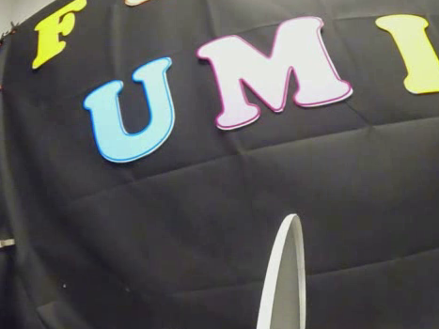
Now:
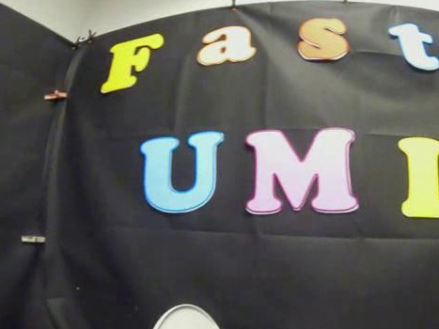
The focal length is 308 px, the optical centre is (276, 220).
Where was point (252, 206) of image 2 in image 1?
[224, 121]
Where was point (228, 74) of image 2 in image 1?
[163, 5]
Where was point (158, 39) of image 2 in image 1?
[81, 1]
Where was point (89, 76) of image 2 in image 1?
[18, 58]
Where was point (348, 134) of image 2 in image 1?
[314, 21]
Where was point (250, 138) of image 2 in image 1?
[202, 51]
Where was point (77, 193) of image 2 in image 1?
[32, 176]
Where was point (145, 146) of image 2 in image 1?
[88, 100]
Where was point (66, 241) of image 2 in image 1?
[36, 236]
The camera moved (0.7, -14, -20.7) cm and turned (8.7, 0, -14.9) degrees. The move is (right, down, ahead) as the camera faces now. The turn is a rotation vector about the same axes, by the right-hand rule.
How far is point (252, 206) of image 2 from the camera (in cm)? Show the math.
Same point in image 1: (224, 121)
Lens distortion: too large to triangulate
Depth by eye ≈ 99.4 cm
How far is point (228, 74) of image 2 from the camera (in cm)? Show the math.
Same point in image 1: (163, 5)
Lens distortion: too large to triangulate
Depth by eye ≈ 107.8 cm
